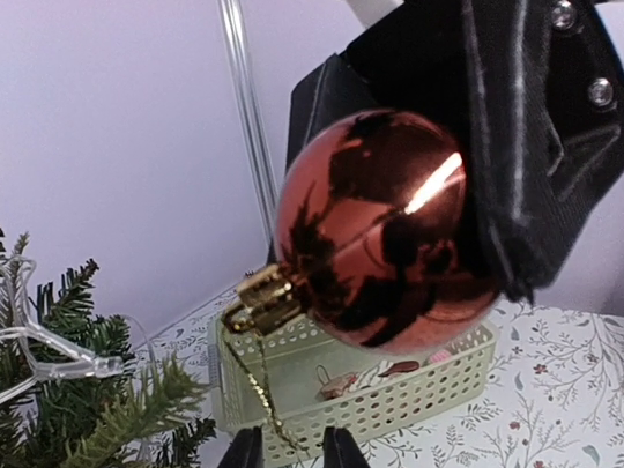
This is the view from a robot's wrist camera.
point 264,310 distance from lens: 67 mm
line length point 342,206 to point 586,439: 412 mm
depth at point 586,439: 292 mm
point 66,130 observed depth: 500 mm
point 326,7 distance to camera: 613 mm
